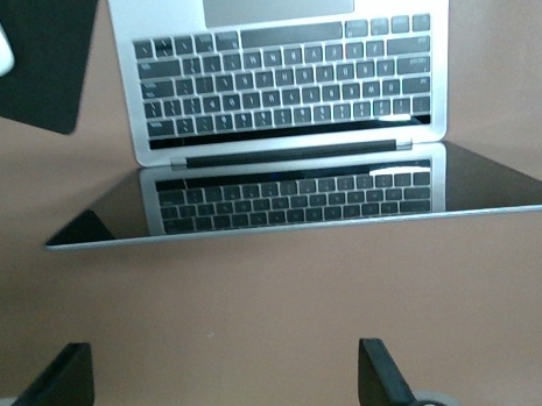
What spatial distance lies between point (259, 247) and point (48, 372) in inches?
13.96

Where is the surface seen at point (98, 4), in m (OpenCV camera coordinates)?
(-0.158, -0.182, 0.397)

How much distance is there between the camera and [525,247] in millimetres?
484

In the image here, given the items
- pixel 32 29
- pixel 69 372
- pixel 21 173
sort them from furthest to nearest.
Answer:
pixel 21 173, pixel 32 29, pixel 69 372

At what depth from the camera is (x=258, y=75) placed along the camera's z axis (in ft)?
1.359

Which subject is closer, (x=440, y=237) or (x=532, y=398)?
(x=440, y=237)

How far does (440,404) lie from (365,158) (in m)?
0.325

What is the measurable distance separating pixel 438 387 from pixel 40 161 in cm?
50.9

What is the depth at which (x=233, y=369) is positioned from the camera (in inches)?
20.83

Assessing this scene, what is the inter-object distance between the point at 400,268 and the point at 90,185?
336 mm

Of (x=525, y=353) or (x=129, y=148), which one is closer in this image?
(x=129, y=148)

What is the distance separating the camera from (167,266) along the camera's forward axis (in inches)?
19.11

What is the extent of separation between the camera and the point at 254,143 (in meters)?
0.435

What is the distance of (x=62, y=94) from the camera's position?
16.70 inches

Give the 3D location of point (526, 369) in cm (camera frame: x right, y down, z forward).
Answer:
(29.2, 19.1, 53.4)

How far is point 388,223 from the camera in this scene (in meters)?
0.474

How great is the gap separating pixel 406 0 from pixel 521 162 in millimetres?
198

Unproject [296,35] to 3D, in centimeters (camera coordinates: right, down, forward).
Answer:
(2.3, -15.3, 40.4)

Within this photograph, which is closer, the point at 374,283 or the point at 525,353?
the point at 374,283

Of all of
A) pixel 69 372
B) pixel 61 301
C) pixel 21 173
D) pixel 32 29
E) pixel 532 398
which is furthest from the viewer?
pixel 532 398

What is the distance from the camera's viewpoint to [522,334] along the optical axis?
0.519 m

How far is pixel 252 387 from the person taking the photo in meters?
0.538

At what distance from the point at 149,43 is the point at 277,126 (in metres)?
0.141
